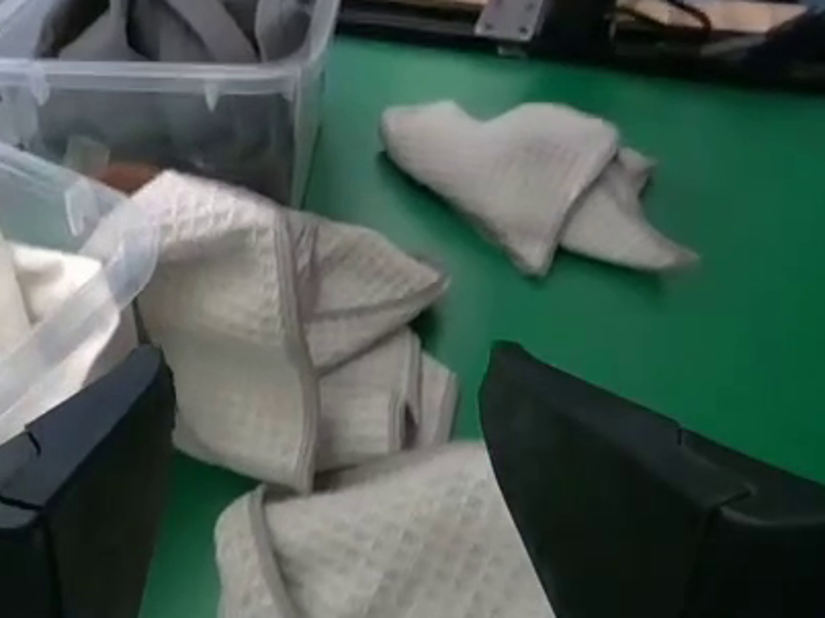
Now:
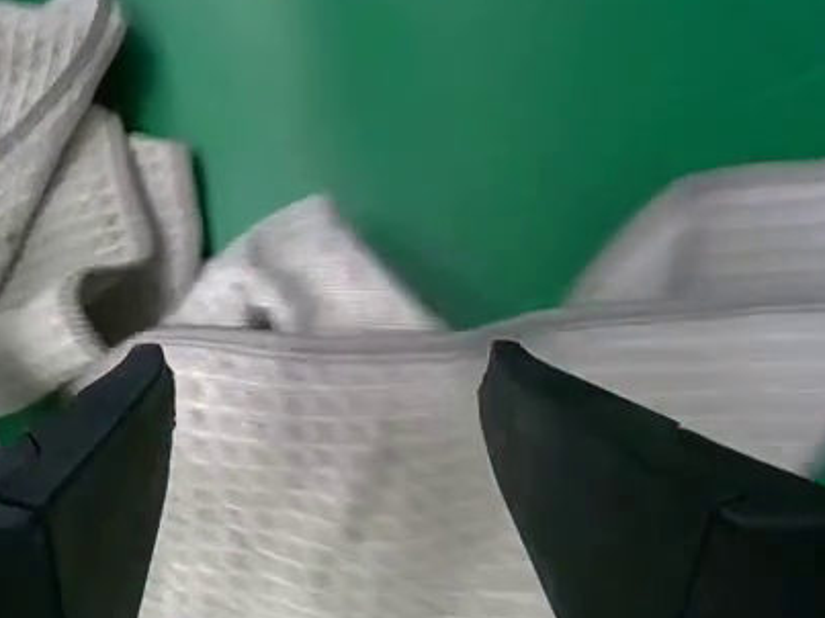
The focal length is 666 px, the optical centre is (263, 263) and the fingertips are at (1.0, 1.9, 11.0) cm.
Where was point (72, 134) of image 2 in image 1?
[393, 330]
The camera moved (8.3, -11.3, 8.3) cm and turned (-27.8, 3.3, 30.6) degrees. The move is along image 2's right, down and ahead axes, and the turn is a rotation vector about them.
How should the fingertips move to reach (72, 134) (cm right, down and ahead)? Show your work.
Same point in image 1: (393, 330)
Lens distortion: small
With the camera's turn undone = (393, 330) rotated by (27.8, -3.3, -30.6) degrees = (292, -65)
Shift in x = 292 - 72 = 220 px
Pixels from centre = 292 - 263 = 29 px
Depth = (focal length * move right - pixels from centre * move ahead) / shift = (666 * 8.3 - 29 * 8.3) / 220 = (5527.8 - 240.7) / 220 = 5287.1 / 220 = 24.0 cm
Right of the camera = (x - centre x) * depth / focal length = (72 - 263) * 24.0 / 666 = -6.9 cm
Down from the camera = (y - centre y) * depth / focal length = (134 - 263) * 24.0 / 666 = -4.6 cm
From the fingertips = (right, down, depth) - fingertips = (-6.9, -4.6, 24.0) - (1.0, 1.9, 11.0) = (-7.9, -6.5, 13.0) cm
Between the fingers? no
